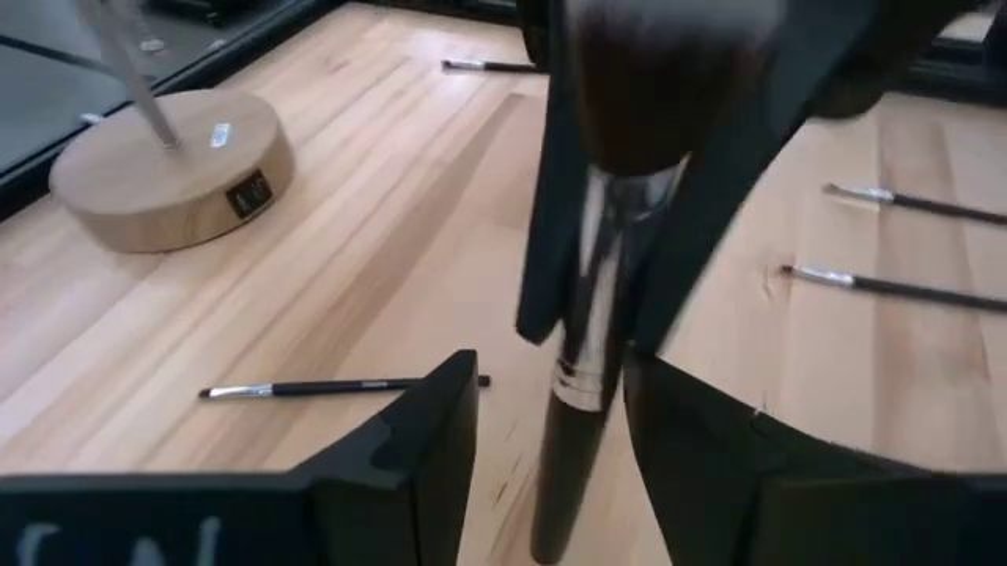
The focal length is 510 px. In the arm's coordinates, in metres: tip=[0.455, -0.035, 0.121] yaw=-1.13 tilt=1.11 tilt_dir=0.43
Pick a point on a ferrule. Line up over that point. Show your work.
Ferrule: pixel (606, 260)
Going straight down, the gripper lands at: (554, 376)
Offset right in the image ~ 0.005 m
Offset up in the image ~ -0.006 m (measured parallel to the ground, though from here the point appears above the landing spot)
Image right, in the arm's axes = (cos(yaw), sin(yaw)) = (cos(-1.13), sin(-1.13)) = (0.427, -0.904)
Image up, in the arm's axes = (-sin(yaw), cos(yaw)) = (0.904, 0.427)
Move = offset right * image right + offset up * image up = 0.005 * (0.427, -0.904) + (-0.006) * (0.904, 0.427) = (-0.003, -0.007) m
Goal = tip + move = (0.455, -0.035) + (-0.003, -0.007) = (0.452, -0.042) m
Length of the move = sqrt((-0.003)**2 + (-0.007)**2) = 0.008 m
Lined up to begin with (within 0.02 m)? 0.008 < 0.02, so yes
